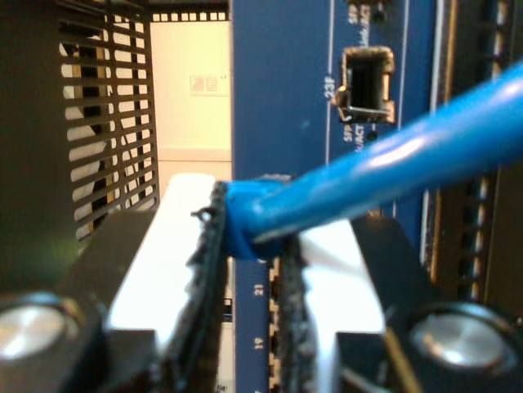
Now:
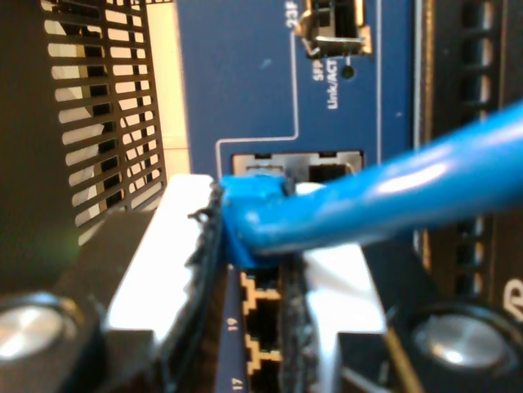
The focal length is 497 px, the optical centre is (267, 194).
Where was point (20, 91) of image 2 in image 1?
[34, 109]
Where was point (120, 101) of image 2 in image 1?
[122, 120]
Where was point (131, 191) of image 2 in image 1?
[127, 206]
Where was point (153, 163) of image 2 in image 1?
[147, 180]
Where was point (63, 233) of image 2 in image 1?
[63, 246]
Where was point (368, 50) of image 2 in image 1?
[392, 120]
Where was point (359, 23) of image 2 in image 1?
[385, 98]
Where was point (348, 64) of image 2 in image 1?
[373, 129]
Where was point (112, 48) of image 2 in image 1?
[117, 69]
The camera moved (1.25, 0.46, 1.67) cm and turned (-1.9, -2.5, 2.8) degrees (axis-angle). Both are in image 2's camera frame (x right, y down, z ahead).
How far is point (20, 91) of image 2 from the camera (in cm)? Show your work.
Match in image 1: (34, 109)
Lens distortion: small
Corrected for the turn = (34, 109) rotated by (1.9, 2.5, -2.8) degrees = (54, 105)
Shift in x = 54 − 20 = 34 px
Pixels from centre = 54 − 267 = -213 px
Depth = (focal length × move right − pixels from centre × move ahead) / shift = (497 × 1.25 − (-213) × 1.67) / 34 = (621.25 − (-355.71)) / 34 = 976.96 / 34 = 28.7 cm
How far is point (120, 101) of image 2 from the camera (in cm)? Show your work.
Match in image 1: (122, 120)
Lens distortion: small
Corrected for the turn = (122, 120) rotated by (1.9, 2.5, -2.8) degrees = (141, 111)
Shift in x = 141 − 120 = 21 px
Pixels from centre = 141 − 267 = -126 px
Depth = (focal length × move right − pixels from centre × move ahead) / shift = (497 × 1.25 − (-126) × 1.67) / 21 = (621.25 − (-210.42)) / 21 = 831.67 / 21 = 39.6 cm
